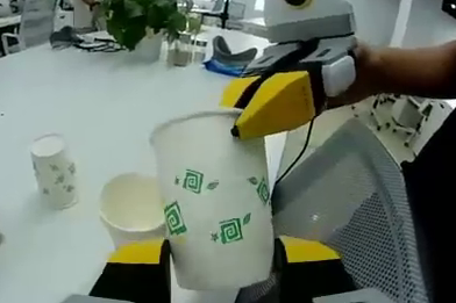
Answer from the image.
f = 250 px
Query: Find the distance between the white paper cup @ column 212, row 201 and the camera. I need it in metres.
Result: 0.104 m
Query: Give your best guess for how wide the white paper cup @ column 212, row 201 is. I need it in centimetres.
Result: 5.2 cm
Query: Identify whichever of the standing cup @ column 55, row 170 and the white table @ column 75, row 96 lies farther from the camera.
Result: the white table
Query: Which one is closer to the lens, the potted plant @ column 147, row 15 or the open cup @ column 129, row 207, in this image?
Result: the open cup
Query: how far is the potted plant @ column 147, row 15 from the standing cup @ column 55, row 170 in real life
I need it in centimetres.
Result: 64.8 cm
